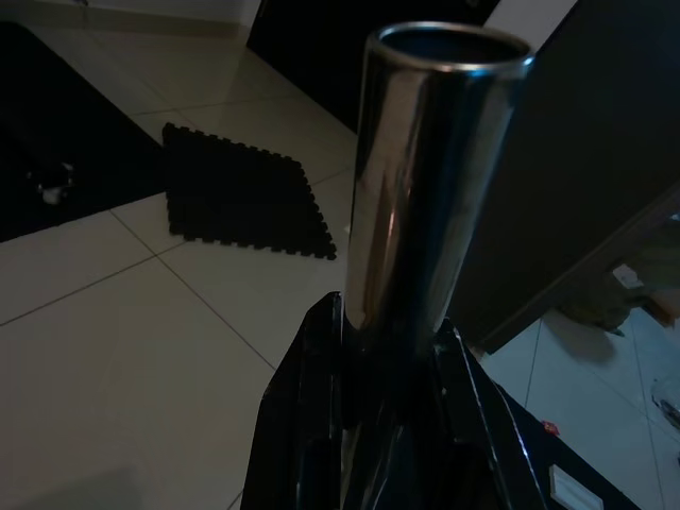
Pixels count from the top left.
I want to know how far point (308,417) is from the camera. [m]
approx. 0.063 m
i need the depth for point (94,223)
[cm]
approx. 93.5 cm
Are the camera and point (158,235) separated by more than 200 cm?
no
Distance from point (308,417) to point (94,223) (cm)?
approx. 102.9 cm
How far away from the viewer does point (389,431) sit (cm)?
approx. 8.4 cm
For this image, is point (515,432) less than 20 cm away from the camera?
yes
